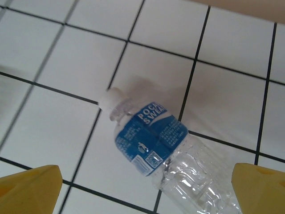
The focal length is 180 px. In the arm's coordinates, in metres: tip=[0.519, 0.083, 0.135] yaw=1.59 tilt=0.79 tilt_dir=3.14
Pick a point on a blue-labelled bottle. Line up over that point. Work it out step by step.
Blue-labelled bottle: pixel (151, 142)
Where the gripper would land: (144, 171)
Error right in the image ≈ 0.006 m
Error up in the image ≈ 0.023 m
Image right, in the arm's axes = (cos(yaw), sin(yaw)) = (cos(1.59), sin(1.59)) = (-0.019, 1.000)
Image up, in the arm's axes = (-sin(yaw), cos(yaw)) = (-1.000, -0.019)
Move = error right × image right + error up × image up = 0.006 × (-0.019, 1.000) + 0.023 × (-1.000, -0.019) = (-0.023, 0.006) m
New position = tip + move = (0.519, 0.083) + (-0.023, 0.006) = (0.496, 0.089) m
Length of the move = √((-0.023)² + 0.006²) = 0.024 m
Already lined up (within 0.02 m)? 0.024 ≥ 0.02, so no
